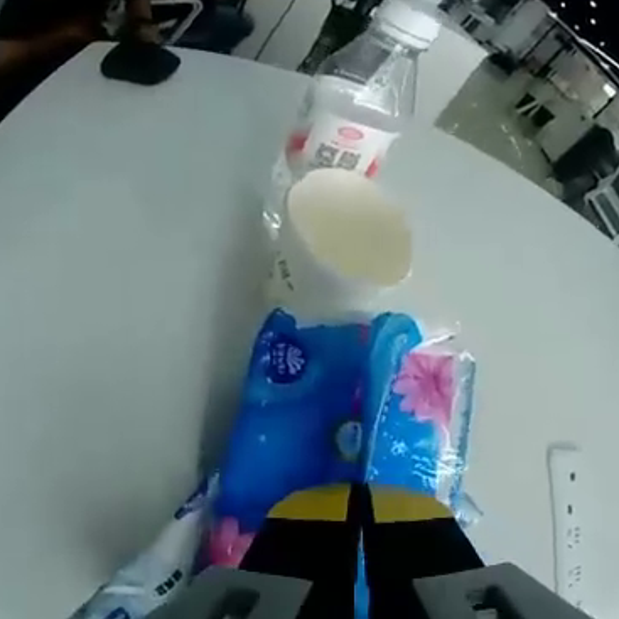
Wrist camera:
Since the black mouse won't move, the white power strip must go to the left in the image to meet it.
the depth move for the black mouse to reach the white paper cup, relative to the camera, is closer
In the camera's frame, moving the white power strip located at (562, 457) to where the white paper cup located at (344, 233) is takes 200 mm to the left, 167 mm up and 121 mm back.
